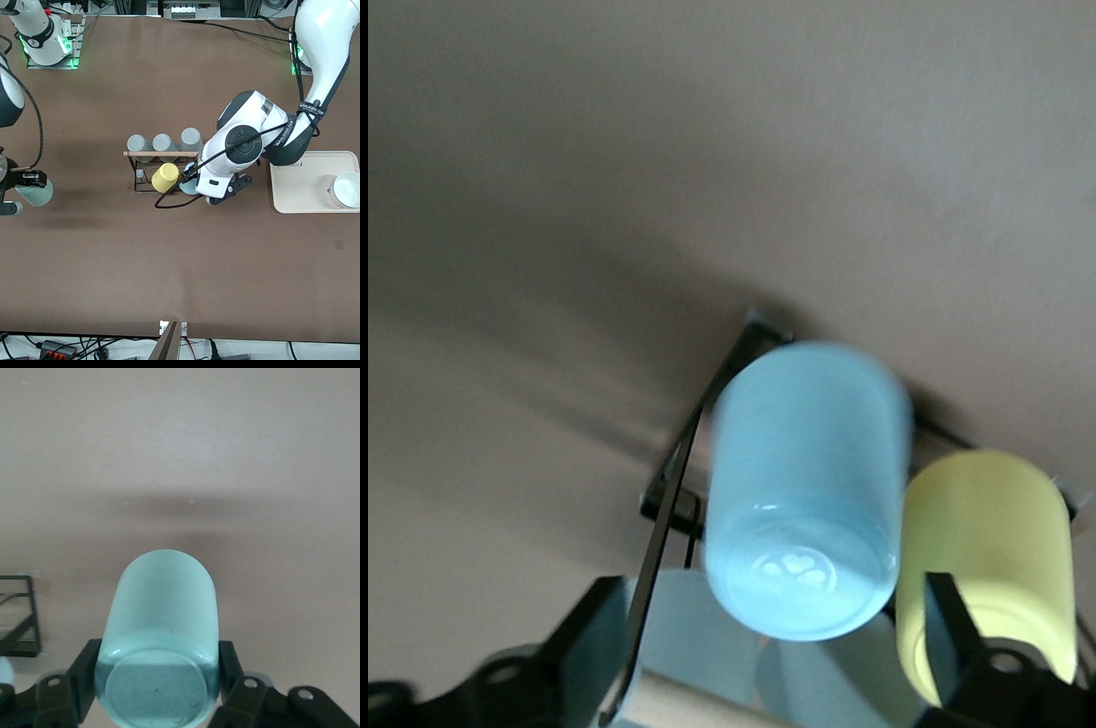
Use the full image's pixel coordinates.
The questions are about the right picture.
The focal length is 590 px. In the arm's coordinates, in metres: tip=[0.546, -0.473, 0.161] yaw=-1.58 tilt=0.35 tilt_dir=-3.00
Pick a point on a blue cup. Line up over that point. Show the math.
Blue cup: pixel (802, 485)
Where the gripper would land: (776, 559)
Error right in the image ≈ 0.009 m
Error up in the image ≈ 0.019 m
Image right, in the arm's axes = (cos(yaw), sin(yaw)) = (cos(-1.58), sin(-1.58)) = (-0.009, -1.000)
Image up, in the arm's axes = (-sin(yaw), cos(yaw)) = (1.000, -0.009)
Move = error right · image right + error up · image up = 0.009 · (-0.009, -1.000) + 0.019 · (1.000, -0.009) = (0.019, -0.009) m
Target = tip + move = (0.546, -0.473) + (0.019, -0.009) = (0.565, -0.482) m
Distance to move = √(0.019² + (-0.009)²) = 0.021 m
Lined up already (within 0.02 m)? 0.021 ≥ 0.02, so no
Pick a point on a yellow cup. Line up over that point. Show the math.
Yellow cup: pixel (991, 561)
Where the gripper would land: (776, 559)
Error right in the image ≈ 0.079 m
Error up in the image ≈ -0.033 m
Image right, in the arm's axes = (cos(yaw), sin(yaw)) = (cos(-1.58), sin(-1.58)) = (-0.009, -1.000)
Image up, in the arm's axes = (-sin(yaw), cos(yaw)) = (1.000, -0.009)
Move = error right · image right + error up · image up = 0.079 · (-0.009, -1.000) + (-0.033) · (1.000, -0.009) = (-0.034, -0.079) m
Target = tip + move = (0.546, -0.473) + (-0.034, -0.079) = (0.512, -0.552) m
Distance to move = √((-0.034)² + (-0.079)²) = 0.086 m
Lined up already (within 0.02 m)? 0.086 ≥ 0.02, so no
